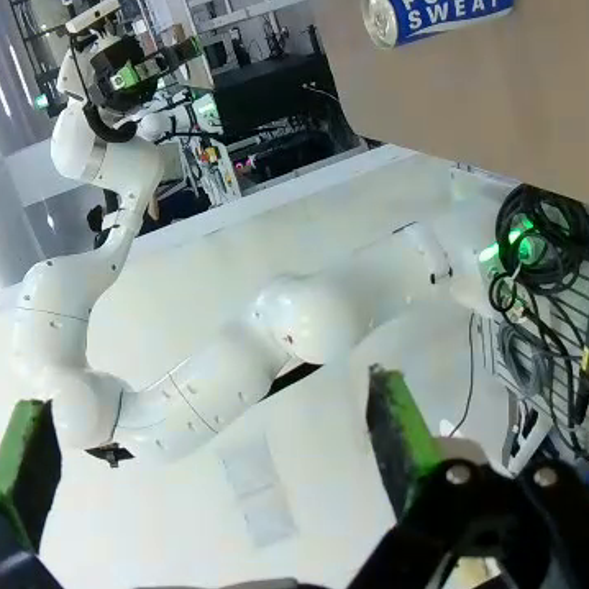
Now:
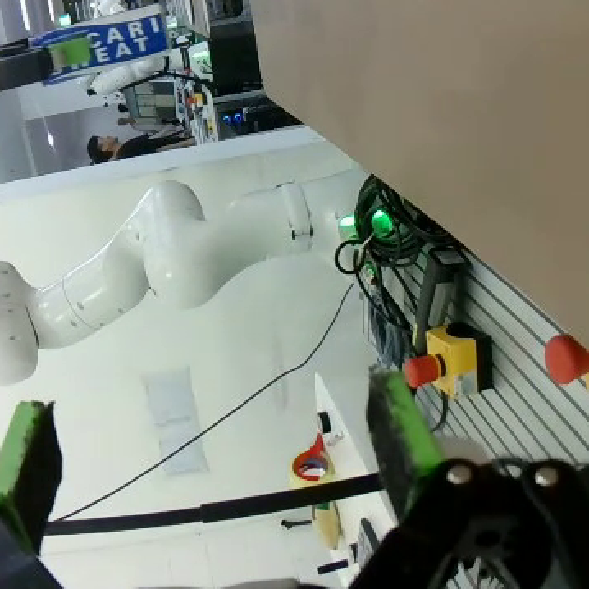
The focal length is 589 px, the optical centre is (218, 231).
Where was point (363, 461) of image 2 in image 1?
hidden
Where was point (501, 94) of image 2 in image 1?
out of view
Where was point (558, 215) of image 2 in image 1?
out of view
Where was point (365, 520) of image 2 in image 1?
hidden
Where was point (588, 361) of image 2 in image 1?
out of view
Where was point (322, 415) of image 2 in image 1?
hidden
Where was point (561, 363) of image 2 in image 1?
out of view
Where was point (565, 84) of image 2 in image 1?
out of view
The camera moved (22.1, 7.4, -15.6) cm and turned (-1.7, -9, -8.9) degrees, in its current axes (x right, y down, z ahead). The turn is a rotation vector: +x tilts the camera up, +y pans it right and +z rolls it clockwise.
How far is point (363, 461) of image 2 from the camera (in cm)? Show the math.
In image 1: hidden, so can't triangulate
Depth: about 96.0 cm
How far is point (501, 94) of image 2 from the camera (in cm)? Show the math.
In image 1: out of view, so can't triangulate
Depth: about 34.2 cm
